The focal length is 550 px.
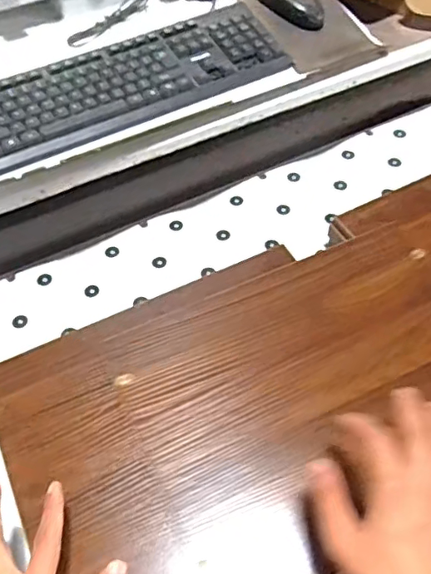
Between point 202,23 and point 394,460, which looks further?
point 202,23

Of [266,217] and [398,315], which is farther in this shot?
[266,217]

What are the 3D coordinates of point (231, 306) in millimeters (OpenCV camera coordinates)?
(18, 22, 600)

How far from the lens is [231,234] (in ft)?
2.564

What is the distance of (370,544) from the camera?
0.378m

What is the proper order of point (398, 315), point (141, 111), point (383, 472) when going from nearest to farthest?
1. point (383, 472)
2. point (398, 315)
3. point (141, 111)

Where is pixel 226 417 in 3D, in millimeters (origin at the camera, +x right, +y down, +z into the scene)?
(11, 127, 531)

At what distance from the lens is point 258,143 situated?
1241 millimetres

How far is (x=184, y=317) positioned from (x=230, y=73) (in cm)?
34.6

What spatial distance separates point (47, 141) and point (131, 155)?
109 mm

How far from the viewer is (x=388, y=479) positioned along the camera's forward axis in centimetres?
39.6

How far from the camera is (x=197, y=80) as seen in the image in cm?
72.5

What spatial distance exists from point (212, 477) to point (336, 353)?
0.178 meters

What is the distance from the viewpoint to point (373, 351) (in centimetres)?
56.6

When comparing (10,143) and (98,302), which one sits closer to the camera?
(10,143)

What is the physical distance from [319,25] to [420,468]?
0.648m

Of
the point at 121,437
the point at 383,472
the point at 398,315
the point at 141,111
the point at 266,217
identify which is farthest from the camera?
the point at 266,217

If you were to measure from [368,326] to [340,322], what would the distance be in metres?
0.029

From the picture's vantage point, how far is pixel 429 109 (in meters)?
0.920

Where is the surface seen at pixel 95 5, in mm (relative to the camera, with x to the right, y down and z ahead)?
(-169, -393, 782)

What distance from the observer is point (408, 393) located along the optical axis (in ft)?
1.501

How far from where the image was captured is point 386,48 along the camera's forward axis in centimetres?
79.7

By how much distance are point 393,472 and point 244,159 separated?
942 mm
